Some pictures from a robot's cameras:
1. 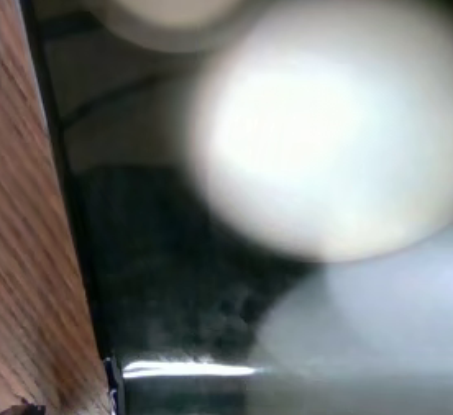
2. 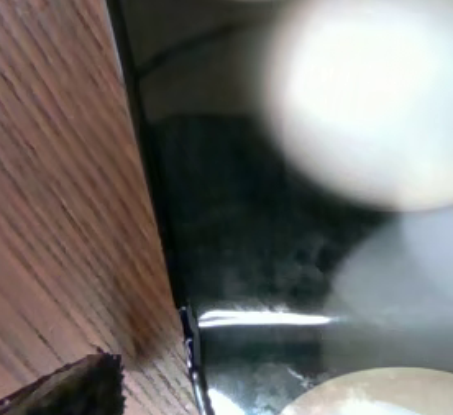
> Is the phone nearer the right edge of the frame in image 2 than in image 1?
yes
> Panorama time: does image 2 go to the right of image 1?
no
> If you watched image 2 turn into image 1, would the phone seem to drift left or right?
left
